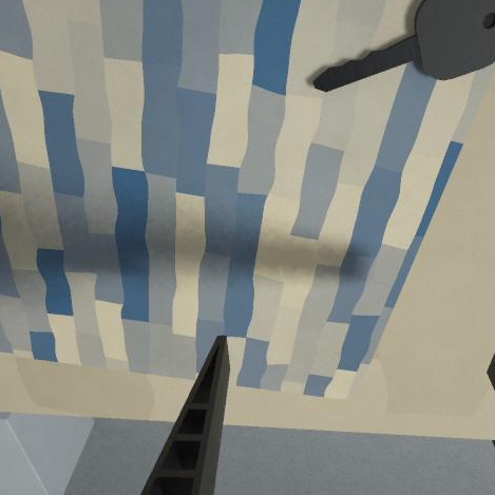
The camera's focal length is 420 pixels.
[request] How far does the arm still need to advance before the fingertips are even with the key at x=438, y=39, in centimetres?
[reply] 4.1 centimetres
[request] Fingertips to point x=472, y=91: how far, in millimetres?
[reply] 90 millimetres
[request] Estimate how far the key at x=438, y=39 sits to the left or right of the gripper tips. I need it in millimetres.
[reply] 18 millimetres right
